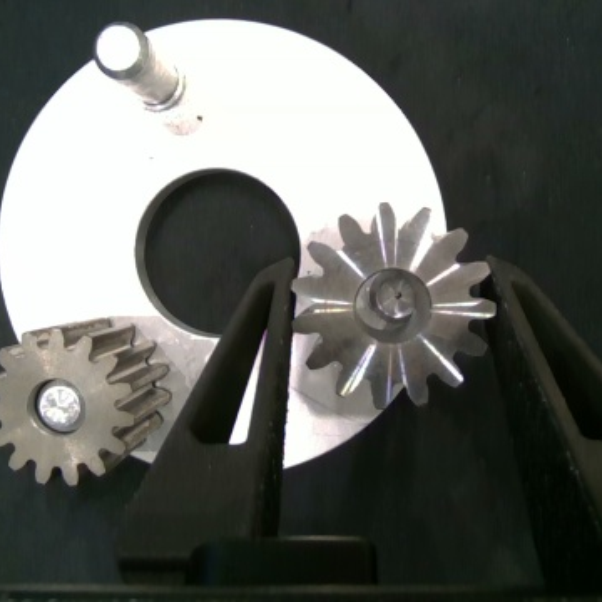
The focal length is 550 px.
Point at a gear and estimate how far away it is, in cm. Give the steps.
Location: (79, 403)
Edges: (61, 326), (90, 470)
Size in the image = √((90 − 61)² + (470 − 326)²) = 147 px
True size ≈ 3.9 cm
Depth = focal length × true size ÷ size in the image = 550 × 3.9 ÷ 147 = 14.6 cm
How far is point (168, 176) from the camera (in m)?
0.166
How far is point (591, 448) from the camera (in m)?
0.075
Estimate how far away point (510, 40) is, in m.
0.162
